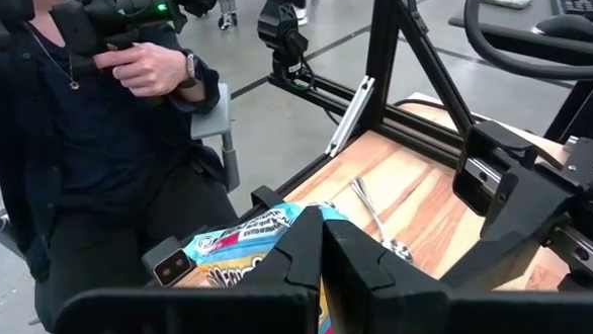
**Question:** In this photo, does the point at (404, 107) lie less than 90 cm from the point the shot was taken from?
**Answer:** Yes

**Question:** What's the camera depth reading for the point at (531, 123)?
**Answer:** Around 202.9 cm

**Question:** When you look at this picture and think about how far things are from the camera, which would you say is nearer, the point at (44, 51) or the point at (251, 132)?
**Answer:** The point at (44, 51)

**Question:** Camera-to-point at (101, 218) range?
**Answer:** Around 76.7 cm

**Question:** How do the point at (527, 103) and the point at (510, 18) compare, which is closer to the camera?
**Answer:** The point at (510, 18)

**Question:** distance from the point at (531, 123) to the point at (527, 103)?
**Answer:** Around 23.7 cm

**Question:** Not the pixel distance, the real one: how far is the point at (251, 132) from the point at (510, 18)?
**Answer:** Around 149.1 cm

